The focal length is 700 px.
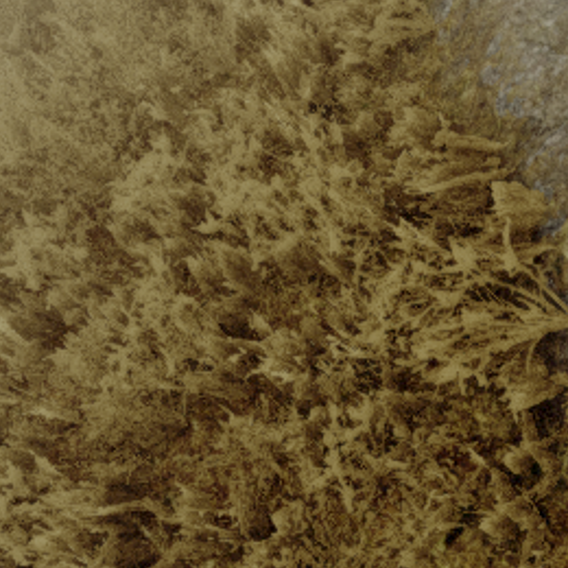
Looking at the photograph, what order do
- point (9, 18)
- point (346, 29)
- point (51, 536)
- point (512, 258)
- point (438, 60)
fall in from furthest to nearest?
point (9, 18) > point (346, 29) > point (438, 60) > point (51, 536) > point (512, 258)

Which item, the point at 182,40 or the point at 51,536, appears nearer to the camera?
the point at 51,536

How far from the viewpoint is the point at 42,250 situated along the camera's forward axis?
4.00m

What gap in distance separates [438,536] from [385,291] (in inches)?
39.4

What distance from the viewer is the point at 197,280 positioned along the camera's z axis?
11.8 feet

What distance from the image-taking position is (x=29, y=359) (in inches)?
156

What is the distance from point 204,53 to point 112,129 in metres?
0.78

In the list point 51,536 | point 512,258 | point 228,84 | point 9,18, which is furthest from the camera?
point 9,18

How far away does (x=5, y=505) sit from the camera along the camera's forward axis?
11.2ft

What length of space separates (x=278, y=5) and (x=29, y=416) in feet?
9.01

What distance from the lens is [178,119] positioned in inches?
175

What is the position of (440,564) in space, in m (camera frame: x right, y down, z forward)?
(0.64, 1.10, 2.82)

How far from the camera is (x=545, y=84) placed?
2.92m

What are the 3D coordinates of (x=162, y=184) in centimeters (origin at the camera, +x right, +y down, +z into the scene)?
(-63, -56, 390)

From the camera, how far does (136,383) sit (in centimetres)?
341

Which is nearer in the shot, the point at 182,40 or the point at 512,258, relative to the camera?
the point at 512,258

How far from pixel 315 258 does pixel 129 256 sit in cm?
129

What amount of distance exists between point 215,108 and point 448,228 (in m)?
1.89

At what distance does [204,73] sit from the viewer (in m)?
4.42

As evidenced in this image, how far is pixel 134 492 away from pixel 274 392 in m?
0.81

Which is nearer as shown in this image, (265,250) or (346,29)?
(265,250)

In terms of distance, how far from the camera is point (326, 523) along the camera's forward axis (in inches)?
110

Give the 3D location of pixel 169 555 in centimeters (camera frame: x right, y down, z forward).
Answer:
(-43, 108, 304)
